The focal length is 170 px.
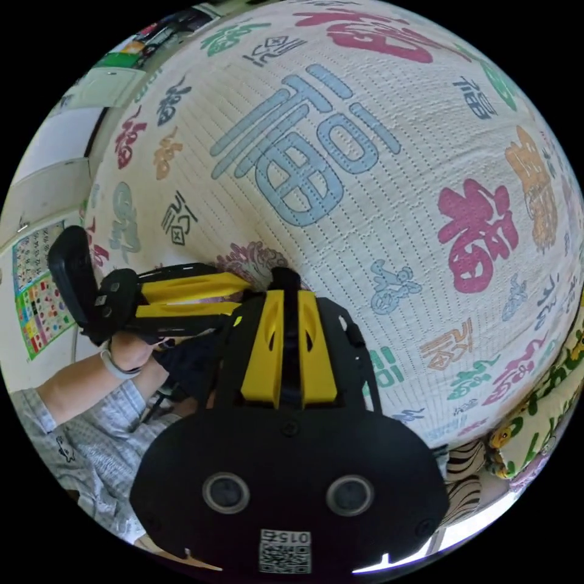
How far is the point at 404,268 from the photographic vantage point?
0.14 meters

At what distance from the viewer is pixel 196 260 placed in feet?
0.64

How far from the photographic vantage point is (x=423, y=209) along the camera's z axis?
11.4 cm

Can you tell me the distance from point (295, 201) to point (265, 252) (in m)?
0.06

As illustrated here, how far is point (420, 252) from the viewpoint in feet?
0.43

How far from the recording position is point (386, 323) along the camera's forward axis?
6.66 inches

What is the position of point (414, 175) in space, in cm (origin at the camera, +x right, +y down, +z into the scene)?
(10.4, -10.4, 10.3)

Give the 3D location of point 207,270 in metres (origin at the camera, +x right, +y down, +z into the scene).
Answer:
(-0.099, -0.030, 0.182)

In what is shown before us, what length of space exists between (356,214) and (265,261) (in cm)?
9.9

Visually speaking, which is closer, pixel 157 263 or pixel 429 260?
pixel 429 260

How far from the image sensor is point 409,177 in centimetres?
10.6

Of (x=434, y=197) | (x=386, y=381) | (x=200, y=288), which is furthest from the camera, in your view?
(x=386, y=381)

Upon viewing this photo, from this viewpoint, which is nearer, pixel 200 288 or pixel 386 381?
pixel 200 288

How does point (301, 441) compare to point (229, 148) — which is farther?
point (229, 148)

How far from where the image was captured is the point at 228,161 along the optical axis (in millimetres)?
135

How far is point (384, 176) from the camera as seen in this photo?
112 millimetres

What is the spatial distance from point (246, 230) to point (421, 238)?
170mm

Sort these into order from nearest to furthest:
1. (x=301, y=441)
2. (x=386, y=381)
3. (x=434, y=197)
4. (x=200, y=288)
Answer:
(x=301, y=441), (x=434, y=197), (x=200, y=288), (x=386, y=381)

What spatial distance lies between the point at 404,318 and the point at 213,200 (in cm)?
24.2

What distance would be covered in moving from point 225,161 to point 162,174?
0.11 meters

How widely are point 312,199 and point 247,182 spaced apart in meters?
0.07

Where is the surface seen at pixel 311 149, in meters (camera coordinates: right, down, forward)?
(0.016, -0.127, 0.117)

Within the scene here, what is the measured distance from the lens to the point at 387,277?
5.88 inches
